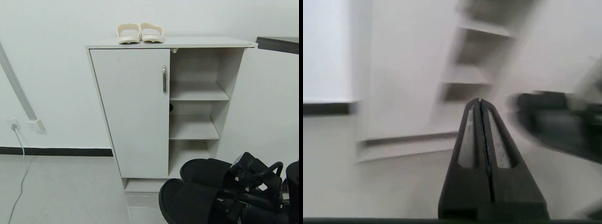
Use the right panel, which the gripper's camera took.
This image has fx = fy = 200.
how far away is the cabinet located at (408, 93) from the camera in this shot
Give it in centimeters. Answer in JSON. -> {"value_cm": 57.8}
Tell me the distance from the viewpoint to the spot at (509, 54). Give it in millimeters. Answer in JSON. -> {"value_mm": 620}
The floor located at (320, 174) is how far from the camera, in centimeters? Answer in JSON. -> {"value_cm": 66.2}
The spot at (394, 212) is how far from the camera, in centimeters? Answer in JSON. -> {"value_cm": 65.4}
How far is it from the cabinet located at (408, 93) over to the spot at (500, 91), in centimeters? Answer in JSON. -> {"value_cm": 32.2}
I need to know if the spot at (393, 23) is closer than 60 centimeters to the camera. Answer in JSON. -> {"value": true}
